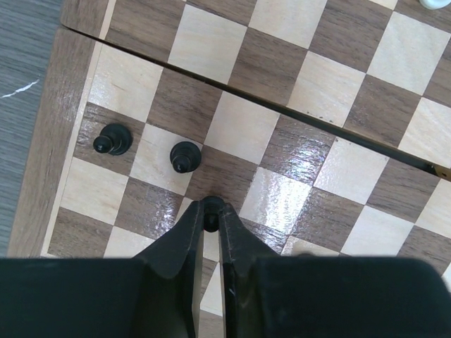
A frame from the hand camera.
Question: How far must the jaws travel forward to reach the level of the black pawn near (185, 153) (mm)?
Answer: 19 millimeters.

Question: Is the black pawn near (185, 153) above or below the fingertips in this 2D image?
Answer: Above.

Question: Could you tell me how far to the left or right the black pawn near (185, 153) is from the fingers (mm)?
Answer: 11 millimeters to the left.

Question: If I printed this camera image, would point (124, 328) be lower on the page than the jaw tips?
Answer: Yes.

